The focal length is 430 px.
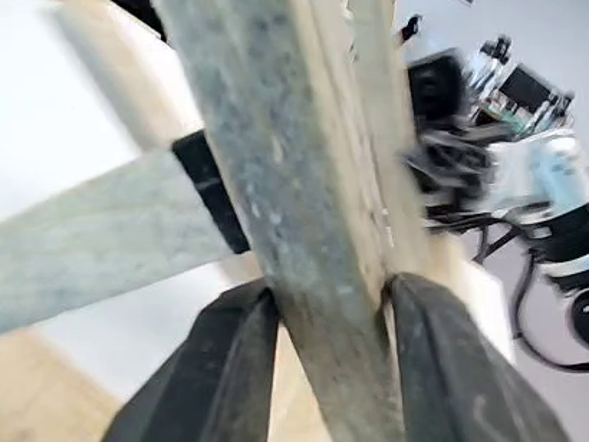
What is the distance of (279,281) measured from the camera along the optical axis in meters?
0.086

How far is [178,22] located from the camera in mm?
73

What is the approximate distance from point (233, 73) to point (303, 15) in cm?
1.5

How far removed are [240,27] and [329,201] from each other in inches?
1.24

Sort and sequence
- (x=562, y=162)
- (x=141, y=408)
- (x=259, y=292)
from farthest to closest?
(x=562, y=162)
(x=259, y=292)
(x=141, y=408)

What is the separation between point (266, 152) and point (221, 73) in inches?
0.57

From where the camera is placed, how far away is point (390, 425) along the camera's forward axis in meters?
0.098

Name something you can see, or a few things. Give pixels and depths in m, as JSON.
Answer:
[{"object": "crossbar", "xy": [52, 248], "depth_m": 0.117}]

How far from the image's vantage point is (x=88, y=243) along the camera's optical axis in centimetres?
11.4

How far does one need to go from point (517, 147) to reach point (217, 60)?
31.5cm

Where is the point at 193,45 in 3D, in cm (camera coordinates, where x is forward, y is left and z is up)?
(7.4, 1.6, 2.9)

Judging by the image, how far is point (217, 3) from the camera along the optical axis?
7.1cm

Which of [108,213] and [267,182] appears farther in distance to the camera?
[108,213]

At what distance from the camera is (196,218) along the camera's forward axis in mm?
104

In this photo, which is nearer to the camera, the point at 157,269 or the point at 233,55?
the point at 233,55

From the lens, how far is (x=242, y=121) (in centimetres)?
7.6

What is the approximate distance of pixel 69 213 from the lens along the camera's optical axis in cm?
11.2

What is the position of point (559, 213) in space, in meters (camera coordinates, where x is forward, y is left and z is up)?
(0.328, -0.207, 0.006)
